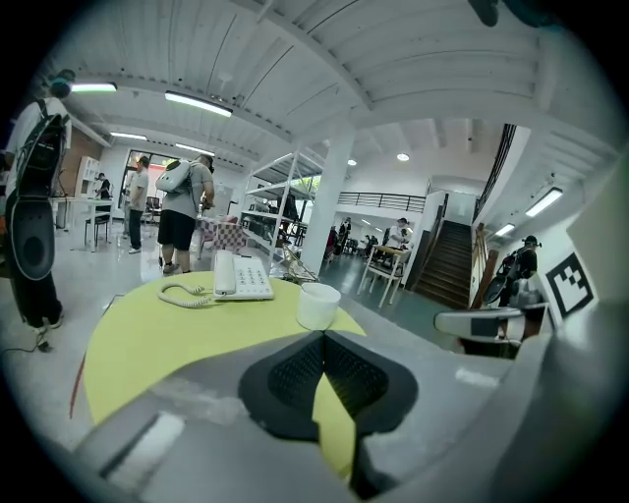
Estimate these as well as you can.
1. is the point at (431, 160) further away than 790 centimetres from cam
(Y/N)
N.
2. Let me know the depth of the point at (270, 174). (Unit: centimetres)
Maybe 256.9 centimetres.
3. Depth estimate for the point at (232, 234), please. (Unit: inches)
Around 74.9 inches.
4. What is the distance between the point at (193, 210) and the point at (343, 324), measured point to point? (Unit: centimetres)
181.0 centimetres
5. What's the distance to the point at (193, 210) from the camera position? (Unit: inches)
It's roughly 50.9 inches from the lens.
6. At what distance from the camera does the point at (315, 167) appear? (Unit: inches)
77.1 inches from the camera.
